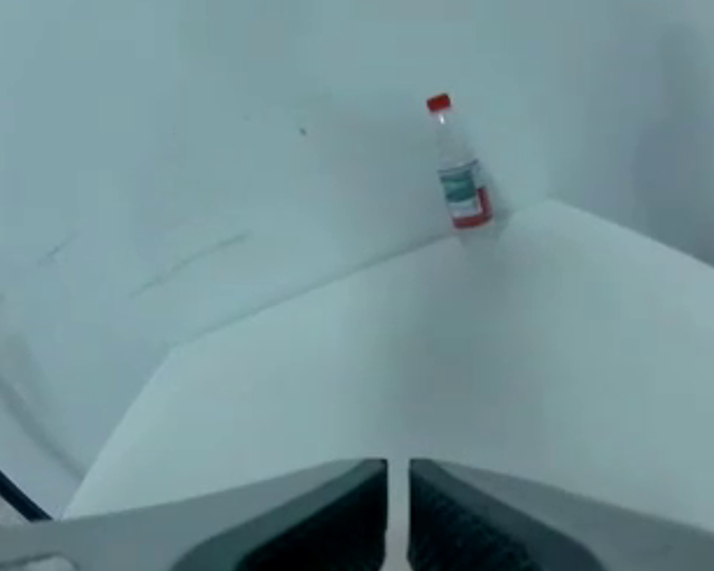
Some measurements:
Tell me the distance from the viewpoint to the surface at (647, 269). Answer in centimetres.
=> Depth: 32.6 centimeters.
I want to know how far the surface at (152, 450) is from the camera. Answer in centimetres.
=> The surface at (152, 450) sits about 42.6 centimeters away.
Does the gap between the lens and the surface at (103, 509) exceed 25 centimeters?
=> Yes.
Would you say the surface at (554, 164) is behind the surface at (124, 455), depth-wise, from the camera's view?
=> Yes.
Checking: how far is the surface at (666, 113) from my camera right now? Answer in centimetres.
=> The surface at (666, 113) sits about 52.1 centimeters away.
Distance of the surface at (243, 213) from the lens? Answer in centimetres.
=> Somewhere near 61.6 centimeters.
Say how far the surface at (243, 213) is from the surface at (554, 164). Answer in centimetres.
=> roughly 58.0 centimeters
